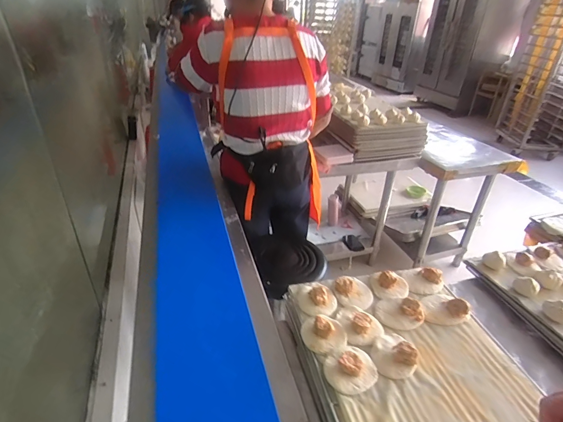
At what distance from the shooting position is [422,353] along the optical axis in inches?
27.76

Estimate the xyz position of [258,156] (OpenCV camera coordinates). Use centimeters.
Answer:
(-7.8, -18.9, 120.8)

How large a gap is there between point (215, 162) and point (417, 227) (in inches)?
61.06

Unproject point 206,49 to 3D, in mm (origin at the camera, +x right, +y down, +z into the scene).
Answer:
(-233, -500, 1075)

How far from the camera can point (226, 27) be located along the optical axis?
1018 mm

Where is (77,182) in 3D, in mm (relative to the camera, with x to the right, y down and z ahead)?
(-967, -134, 1649)

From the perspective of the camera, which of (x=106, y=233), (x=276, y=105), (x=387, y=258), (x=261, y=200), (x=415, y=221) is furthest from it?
(x=415, y=221)

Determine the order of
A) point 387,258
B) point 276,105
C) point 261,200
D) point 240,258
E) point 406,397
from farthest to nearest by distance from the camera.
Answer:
point 387,258
point 261,200
point 276,105
point 240,258
point 406,397

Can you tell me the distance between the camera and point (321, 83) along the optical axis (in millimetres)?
1226

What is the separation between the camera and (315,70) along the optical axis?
1.169 metres

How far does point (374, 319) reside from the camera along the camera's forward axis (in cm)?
76.8

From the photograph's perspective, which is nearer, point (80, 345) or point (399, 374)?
point (399, 374)

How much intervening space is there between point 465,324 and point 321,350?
341mm

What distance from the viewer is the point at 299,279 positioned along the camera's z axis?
1239mm

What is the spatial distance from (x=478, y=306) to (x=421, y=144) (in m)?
1.012

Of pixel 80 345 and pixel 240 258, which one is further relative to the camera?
pixel 80 345

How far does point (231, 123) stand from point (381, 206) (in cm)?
123.1

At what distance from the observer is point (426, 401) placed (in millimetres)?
620

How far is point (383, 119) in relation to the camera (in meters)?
1.657

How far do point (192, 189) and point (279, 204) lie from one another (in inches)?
12.93

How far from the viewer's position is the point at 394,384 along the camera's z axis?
0.645m

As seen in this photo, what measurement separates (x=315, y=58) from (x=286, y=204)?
0.530 metres
